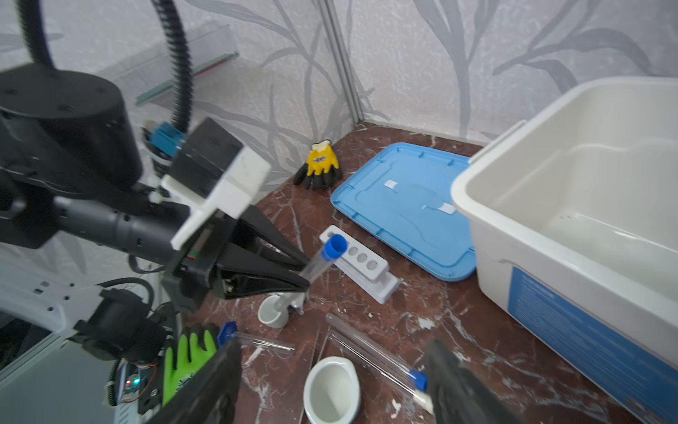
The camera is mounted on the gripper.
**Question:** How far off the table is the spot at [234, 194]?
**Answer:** About 29.0 centimetres.

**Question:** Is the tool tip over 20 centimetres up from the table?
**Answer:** Yes.

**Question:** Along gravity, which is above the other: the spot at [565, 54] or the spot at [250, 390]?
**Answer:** The spot at [565, 54].

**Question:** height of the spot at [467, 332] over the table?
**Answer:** About 0.0 centimetres.

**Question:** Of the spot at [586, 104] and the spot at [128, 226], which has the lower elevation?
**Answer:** The spot at [586, 104].

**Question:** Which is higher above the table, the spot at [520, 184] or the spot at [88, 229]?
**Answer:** The spot at [88, 229].

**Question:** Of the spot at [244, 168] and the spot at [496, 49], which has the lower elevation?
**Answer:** The spot at [496, 49].

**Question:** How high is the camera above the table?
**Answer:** About 35.0 centimetres.

